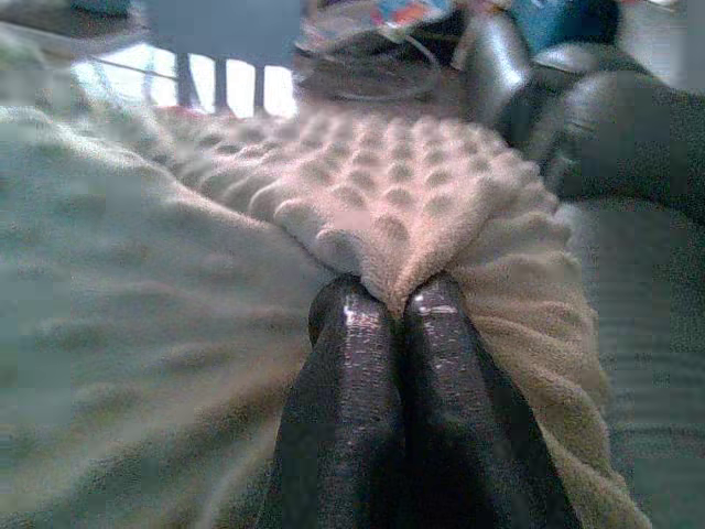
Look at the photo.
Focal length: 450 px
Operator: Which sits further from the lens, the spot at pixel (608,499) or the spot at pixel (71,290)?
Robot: The spot at pixel (71,290)
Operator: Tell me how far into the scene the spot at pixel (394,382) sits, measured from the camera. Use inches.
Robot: 2.5 inches
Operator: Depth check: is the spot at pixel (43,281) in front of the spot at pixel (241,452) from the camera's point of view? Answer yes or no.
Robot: No
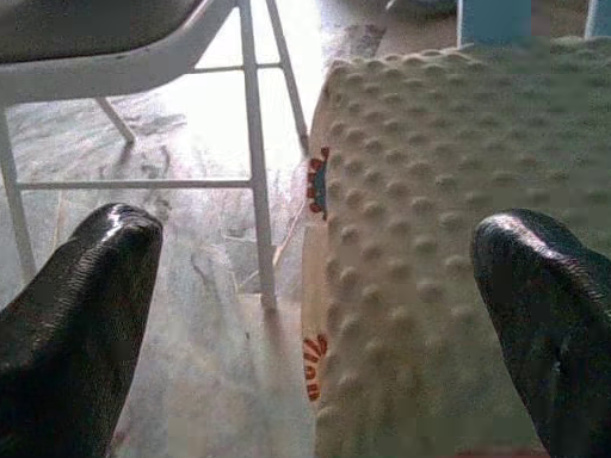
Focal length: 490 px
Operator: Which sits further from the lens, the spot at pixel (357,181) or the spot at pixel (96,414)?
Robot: The spot at pixel (357,181)
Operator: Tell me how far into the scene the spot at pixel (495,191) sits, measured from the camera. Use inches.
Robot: 9.5 inches
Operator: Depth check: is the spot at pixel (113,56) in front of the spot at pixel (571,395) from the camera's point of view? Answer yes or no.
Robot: No
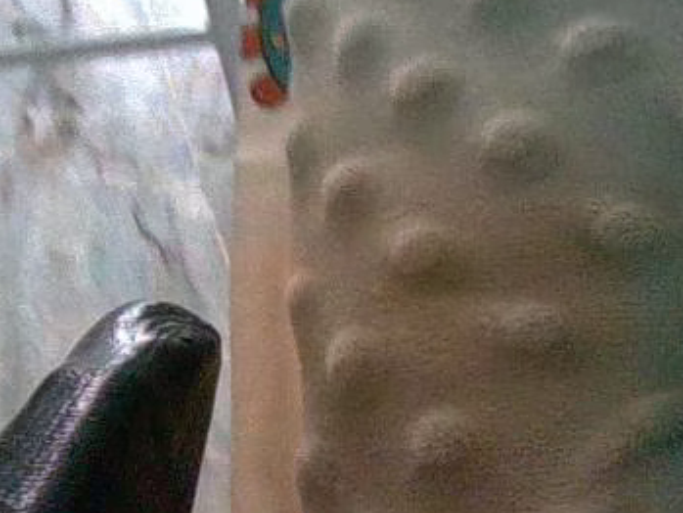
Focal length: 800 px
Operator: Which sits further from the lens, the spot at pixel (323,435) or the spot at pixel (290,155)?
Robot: The spot at pixel (290,155)
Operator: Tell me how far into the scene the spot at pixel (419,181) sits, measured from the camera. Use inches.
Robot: 4.2 inches
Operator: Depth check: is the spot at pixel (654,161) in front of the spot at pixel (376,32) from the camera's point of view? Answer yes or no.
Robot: Yes
